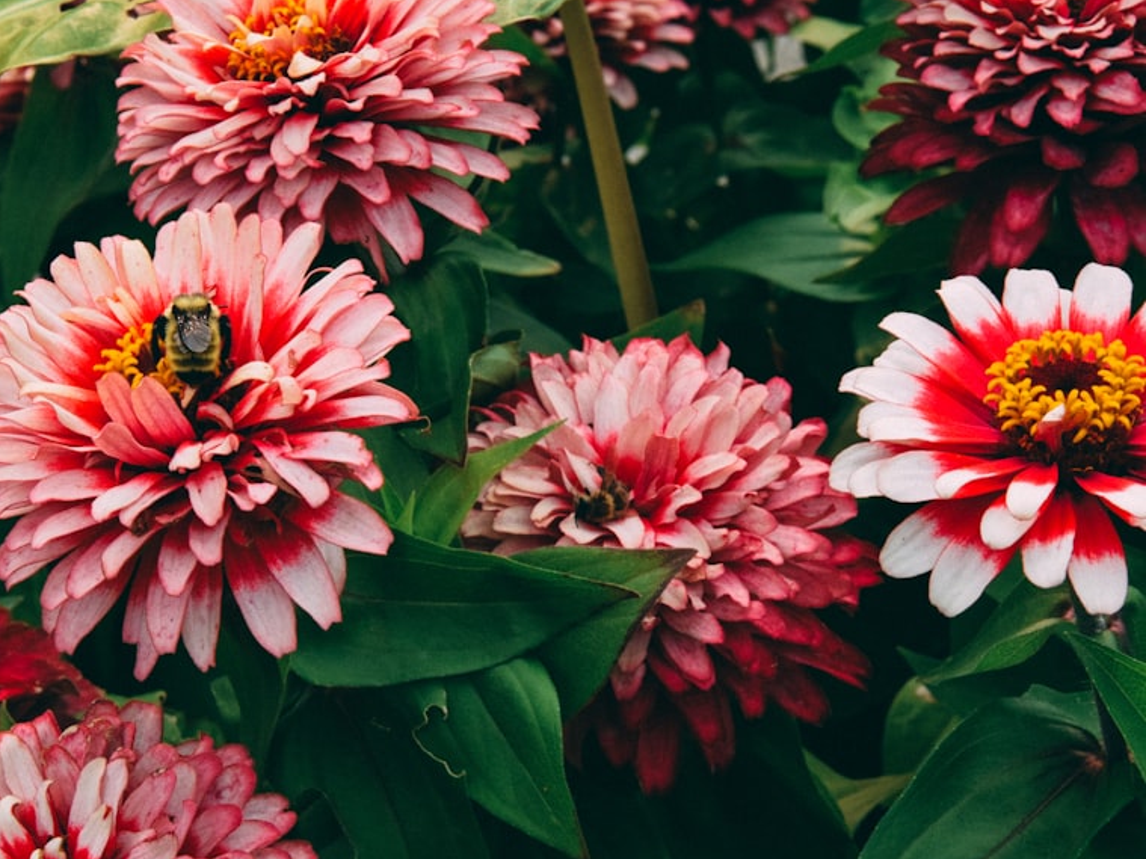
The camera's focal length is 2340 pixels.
The photo places the yellow flower center @ column 281, row 41 at a depth of 43.0 cm.
The photo places the broad green leaf @ column 440, row 616 at a depth of 39.3 cm.
The photo places the red zinnia @ column 699, row 501 at a depth of 41.4 cm.
The photo places the green stem @ column 610, row 166 at a depth of 52.1 cm.
